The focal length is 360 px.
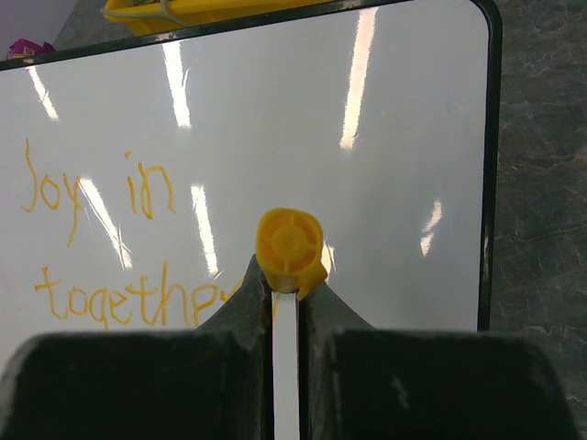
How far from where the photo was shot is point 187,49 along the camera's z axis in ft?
0.661

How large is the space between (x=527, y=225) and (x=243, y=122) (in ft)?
0.731

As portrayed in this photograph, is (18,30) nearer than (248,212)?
No

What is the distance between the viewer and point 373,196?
18.8cm

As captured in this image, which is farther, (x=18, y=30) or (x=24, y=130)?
(x=18, y=30)

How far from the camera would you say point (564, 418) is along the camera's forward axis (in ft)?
0.095

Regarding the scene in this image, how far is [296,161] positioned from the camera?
0.648 ft

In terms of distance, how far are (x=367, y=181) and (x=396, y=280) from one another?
57 mm

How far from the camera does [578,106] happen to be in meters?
0.284

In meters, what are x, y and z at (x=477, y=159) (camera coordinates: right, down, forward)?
(0.092, -0.030, 0.176)

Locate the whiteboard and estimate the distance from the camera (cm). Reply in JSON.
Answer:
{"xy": [385, 156], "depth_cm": 18.1}

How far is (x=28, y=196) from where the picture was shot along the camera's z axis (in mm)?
258

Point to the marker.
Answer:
(289, 248)

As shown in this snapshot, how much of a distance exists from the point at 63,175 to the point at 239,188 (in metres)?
0.132

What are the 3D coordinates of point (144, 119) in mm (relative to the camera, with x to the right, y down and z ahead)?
(-91, -62, 219)

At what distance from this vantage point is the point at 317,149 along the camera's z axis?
0.631ft

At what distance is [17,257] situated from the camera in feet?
0.900

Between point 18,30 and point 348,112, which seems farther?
point 18,30

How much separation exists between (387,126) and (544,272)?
0.174 meters
